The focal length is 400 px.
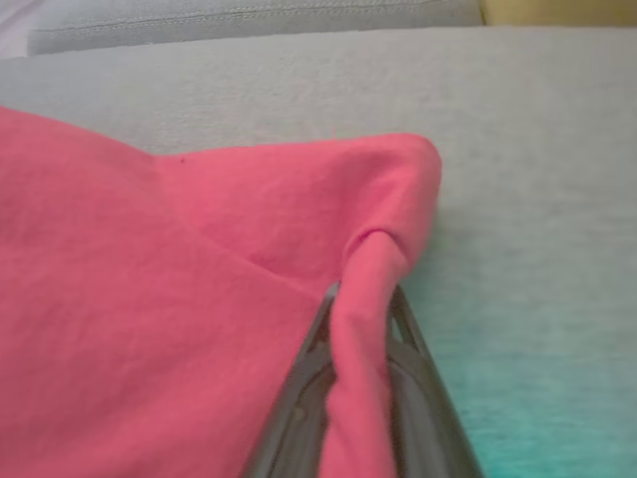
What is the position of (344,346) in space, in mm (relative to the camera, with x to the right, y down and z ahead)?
(5, 21, 77)

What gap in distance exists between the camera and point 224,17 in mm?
450

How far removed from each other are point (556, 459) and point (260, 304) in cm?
8.5

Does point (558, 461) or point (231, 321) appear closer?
point (558, 461)

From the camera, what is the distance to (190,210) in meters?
0.134

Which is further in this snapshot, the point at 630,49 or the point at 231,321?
the point at 630,49

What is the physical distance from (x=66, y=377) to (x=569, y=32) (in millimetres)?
323

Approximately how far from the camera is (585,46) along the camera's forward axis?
22.7 centimetres

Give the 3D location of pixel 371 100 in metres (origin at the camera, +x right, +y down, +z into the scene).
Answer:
(0.026, -0.067, 0.193)

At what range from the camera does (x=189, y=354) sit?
10.7 cm

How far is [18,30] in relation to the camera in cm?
154.5

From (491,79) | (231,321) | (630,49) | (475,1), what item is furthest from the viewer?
(475,1)

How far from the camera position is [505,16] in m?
0.424

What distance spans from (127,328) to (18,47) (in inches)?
68.74

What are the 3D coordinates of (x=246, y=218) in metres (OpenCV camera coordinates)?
(-0.022, -0.006, 0.128)

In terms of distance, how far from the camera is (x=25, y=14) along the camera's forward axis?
1674 mm

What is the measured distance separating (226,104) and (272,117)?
31mm

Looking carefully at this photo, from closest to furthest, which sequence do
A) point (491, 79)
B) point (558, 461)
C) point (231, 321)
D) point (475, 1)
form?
point (558, 461)
point (231, 321)
point (491, 79)
point (475, 1)

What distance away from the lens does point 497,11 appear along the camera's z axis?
44.0 cm

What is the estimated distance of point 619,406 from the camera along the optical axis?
89mm

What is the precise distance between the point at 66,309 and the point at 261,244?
56 mm

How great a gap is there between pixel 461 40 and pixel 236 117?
150 mm
